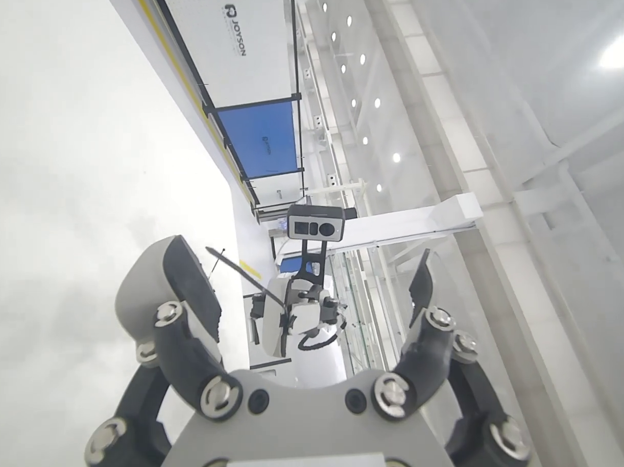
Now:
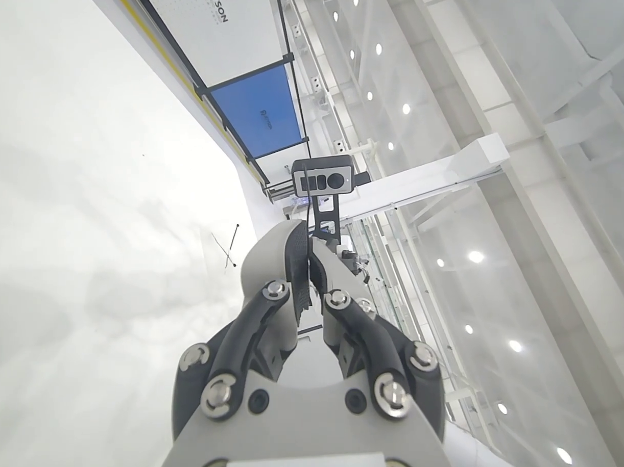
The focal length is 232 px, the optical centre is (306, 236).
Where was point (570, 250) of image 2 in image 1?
[533, 309]
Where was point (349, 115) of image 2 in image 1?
[344, 154]
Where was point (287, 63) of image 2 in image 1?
[294, 101]
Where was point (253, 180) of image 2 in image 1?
[243, 199]
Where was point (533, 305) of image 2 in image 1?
[498, 360]
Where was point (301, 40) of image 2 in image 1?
[309, 82]
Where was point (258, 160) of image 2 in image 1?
[252, 181]
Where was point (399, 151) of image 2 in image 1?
[386, 193]
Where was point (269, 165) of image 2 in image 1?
[262, 188]
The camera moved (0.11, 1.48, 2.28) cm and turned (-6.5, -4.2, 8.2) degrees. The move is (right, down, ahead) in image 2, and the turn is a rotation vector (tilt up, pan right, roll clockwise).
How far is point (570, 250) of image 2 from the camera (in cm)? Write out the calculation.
Same point in image 1: (533, 309)
Lens distortion: too large to triangulate
Estimated depth: about 210.7 cm
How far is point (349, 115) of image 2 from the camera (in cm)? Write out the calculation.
Same point in image 1: (344, 154)
Lens distortion: small
Corrected for the turn = (344, 154) rotated by (6.5, 4.2, -8.2) degrees = (349, 115)
Shift in x = 349 - 349 = 0 px, too small to triangulate
Estimated depth: about 482.4 cm
